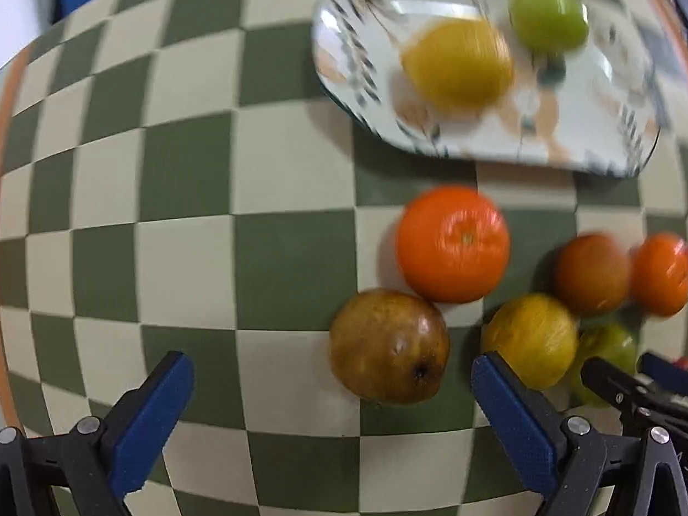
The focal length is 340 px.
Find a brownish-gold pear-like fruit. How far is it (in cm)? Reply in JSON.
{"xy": [388, 346], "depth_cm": 15.9}
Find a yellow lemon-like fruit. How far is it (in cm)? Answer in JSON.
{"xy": [459, 65], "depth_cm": 14.7}
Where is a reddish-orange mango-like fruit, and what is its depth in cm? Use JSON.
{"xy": [592, 275], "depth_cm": 15.5}
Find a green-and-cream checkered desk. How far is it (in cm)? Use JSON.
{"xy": [186, 233], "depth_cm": 22.4}
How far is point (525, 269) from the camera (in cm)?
20.3
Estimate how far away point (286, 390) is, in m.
0.22
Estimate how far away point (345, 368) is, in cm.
16.7
